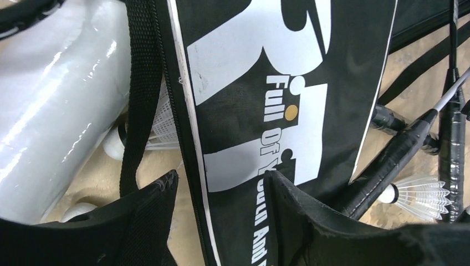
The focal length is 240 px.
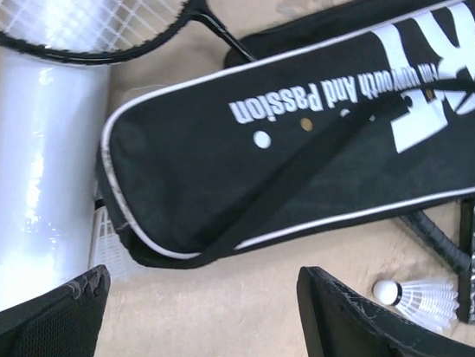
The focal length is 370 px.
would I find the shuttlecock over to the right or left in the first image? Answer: right
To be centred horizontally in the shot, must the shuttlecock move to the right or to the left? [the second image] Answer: left
